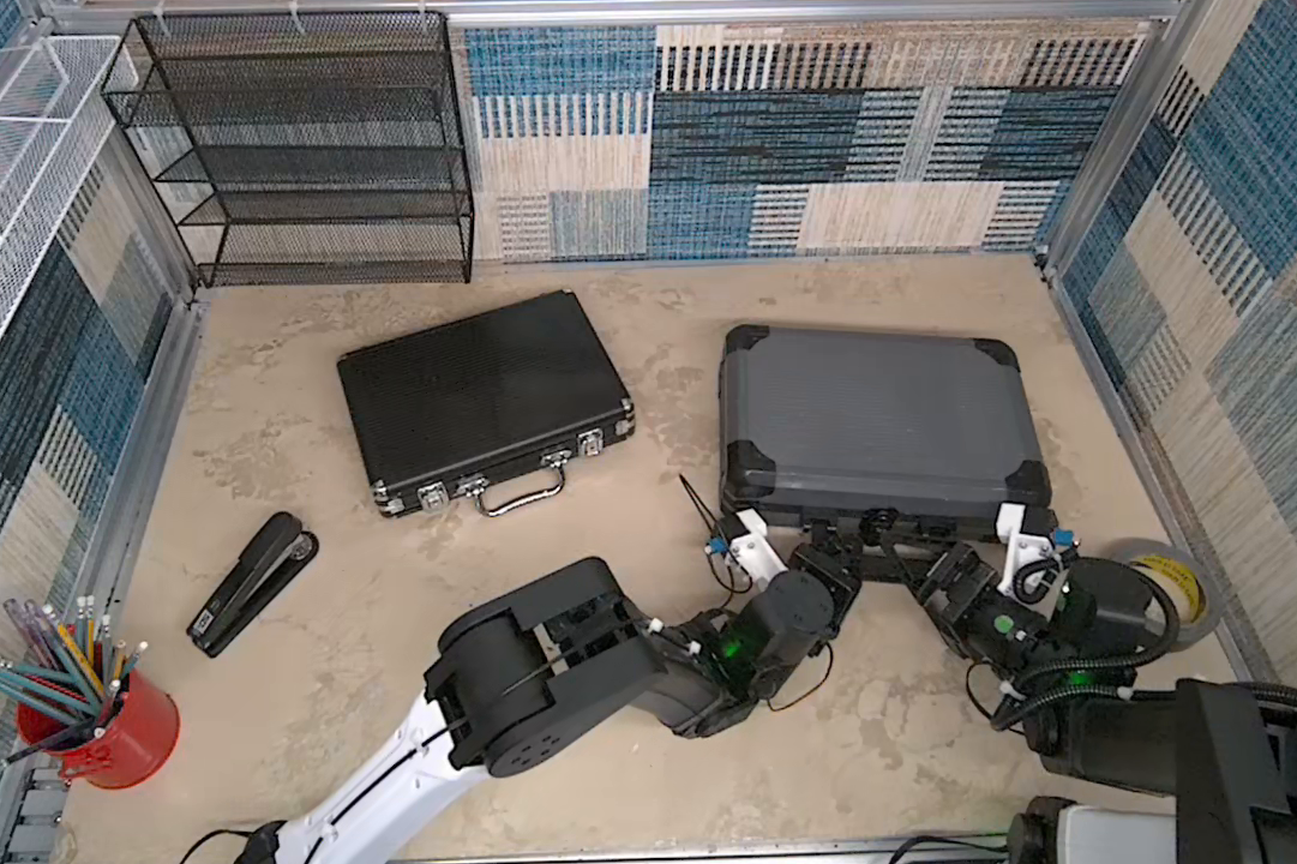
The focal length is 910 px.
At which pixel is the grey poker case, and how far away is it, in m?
(925, 432), 0.938 m
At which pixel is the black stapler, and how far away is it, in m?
(271, 563), 0.923 m
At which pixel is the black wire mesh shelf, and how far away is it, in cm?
(280, 149), 111.3 cm
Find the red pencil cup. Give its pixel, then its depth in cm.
(138, 726), 86.5 cm
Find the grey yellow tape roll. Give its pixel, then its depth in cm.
(1195, 591), 91.1 cm
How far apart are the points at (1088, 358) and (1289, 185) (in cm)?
37.1
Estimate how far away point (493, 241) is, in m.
1.233
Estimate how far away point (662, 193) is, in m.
1.194
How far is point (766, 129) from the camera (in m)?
1.116
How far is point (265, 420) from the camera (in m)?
1.080
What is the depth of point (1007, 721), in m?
0.695
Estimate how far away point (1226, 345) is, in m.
0.943
